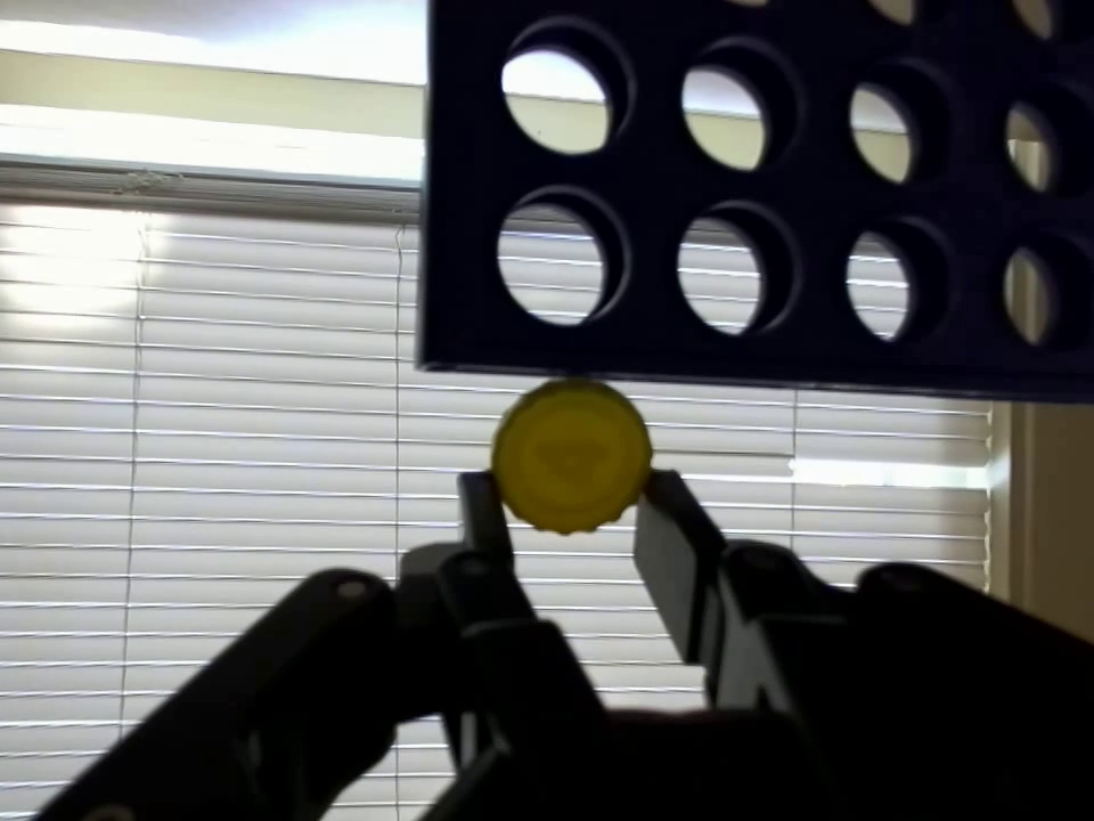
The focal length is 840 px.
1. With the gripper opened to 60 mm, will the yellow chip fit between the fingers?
Yes.
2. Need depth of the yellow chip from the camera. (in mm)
Around 158 mm.
